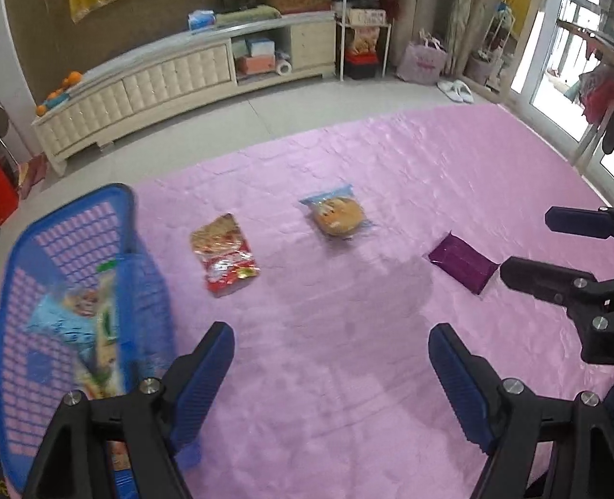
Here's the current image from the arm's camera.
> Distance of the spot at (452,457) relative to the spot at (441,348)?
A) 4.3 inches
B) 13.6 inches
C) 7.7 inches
C
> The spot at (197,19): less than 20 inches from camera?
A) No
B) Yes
A
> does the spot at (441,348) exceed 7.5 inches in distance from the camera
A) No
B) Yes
A
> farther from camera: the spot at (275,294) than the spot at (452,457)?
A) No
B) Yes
B
